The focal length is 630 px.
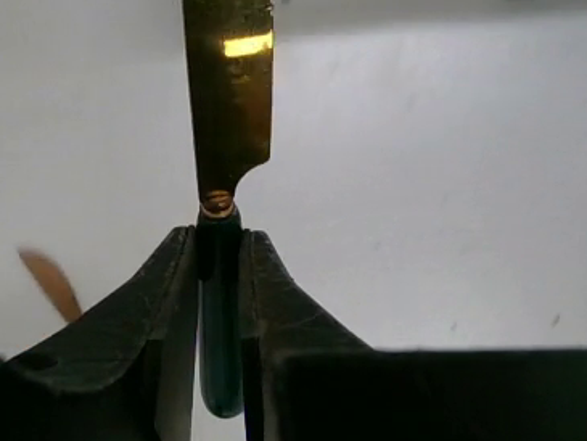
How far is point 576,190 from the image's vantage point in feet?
1.401

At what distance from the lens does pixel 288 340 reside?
3.26 inches

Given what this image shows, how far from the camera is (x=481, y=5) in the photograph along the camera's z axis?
40.5 cm

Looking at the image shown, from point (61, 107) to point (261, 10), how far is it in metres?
0.282

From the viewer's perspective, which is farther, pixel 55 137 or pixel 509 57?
pixel 509 57

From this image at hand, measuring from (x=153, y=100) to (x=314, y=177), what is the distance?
0.110m

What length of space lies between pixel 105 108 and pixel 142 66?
34 millimetres

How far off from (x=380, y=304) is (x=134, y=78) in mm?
209

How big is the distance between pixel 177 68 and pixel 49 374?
0.332 metres

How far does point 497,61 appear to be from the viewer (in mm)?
410

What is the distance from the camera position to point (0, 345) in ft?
1.220

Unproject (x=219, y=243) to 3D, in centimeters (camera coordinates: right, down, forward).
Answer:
(-1.6, 0.5, 13.7)

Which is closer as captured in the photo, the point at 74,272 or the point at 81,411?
the point at 81,411

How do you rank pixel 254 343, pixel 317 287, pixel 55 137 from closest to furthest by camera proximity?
1. pixel 254 343
2. pixel 55 137
3. pixel 317 287

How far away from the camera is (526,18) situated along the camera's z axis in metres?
0.411

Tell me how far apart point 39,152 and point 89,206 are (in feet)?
0.146

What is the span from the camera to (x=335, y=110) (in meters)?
0.395

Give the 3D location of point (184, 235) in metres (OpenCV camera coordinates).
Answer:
(-0.023, 0.003, 0.133)

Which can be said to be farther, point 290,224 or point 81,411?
point 290,224

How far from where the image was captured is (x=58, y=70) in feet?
1.192

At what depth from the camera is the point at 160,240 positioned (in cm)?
38.3

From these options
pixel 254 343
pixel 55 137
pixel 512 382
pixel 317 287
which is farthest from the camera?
pixel 317 287

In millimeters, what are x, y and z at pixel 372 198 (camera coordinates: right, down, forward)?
(49, -14, 404)
